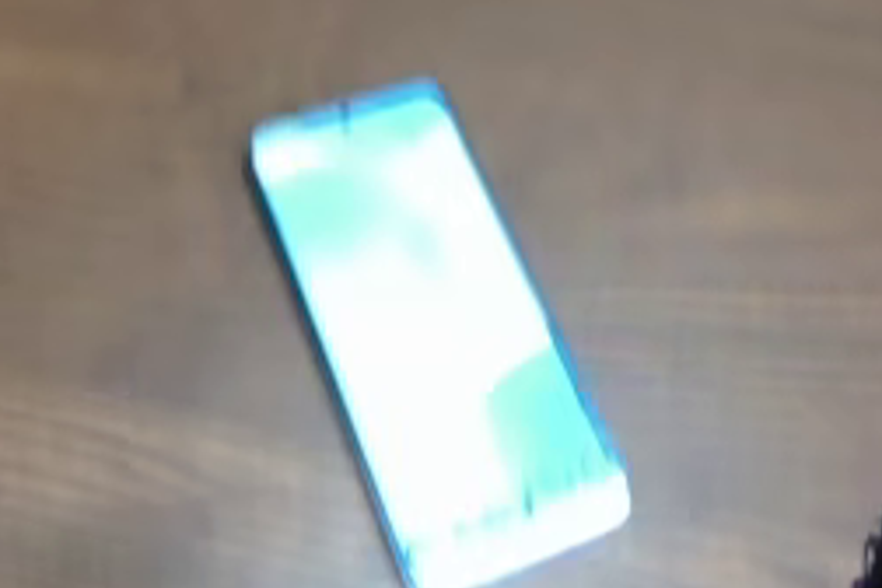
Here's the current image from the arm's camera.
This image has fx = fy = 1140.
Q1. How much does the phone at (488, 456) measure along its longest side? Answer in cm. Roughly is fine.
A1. I make the phone at (488, 456) about 16 cm.

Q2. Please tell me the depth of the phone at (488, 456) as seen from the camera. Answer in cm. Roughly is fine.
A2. That's 35 cm.

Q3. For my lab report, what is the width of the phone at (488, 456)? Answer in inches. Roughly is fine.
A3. 3 in, roughly.

